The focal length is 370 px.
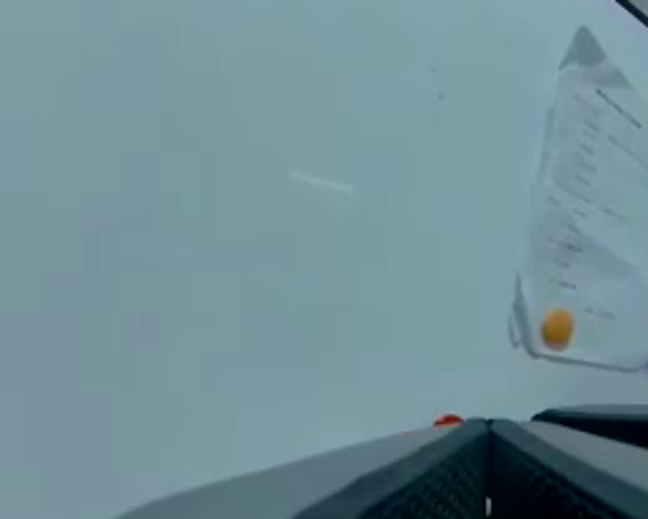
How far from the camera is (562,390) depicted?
0.252m

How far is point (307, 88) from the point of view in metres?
0.251

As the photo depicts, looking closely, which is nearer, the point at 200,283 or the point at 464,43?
the point at 200,283

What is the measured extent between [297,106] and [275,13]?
76 millimetres

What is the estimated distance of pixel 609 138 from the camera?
0.275 metres

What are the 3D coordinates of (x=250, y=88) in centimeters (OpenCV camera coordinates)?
(-5.3, -10.9, 24.6)

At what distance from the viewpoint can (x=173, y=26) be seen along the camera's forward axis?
0.797 ft

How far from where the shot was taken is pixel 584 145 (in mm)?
270

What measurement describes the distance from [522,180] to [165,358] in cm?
27.4

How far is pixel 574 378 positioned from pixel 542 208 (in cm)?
14.7

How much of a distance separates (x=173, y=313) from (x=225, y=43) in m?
0.173

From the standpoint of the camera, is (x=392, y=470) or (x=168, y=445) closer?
(x=392, y=470)

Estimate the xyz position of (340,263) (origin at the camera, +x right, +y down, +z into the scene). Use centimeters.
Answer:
(1.0, 0.2, 24.3)

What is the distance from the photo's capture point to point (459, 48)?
0.269m

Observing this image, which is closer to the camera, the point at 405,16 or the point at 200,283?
the point at 200,283

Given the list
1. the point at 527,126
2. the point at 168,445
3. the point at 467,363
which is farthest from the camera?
the point at 527,126

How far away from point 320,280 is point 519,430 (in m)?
0.160

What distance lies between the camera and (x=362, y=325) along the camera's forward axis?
0.240 metres

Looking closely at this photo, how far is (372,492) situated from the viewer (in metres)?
0.071

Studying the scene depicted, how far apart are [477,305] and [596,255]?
0.131m

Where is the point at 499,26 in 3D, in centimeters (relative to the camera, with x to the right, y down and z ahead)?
(14.3, -21.4, 27.6)

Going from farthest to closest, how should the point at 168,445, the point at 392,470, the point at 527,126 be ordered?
the point at 527,126 > the point at 168,445 > the point at 392,470

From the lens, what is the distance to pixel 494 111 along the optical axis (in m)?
0.267
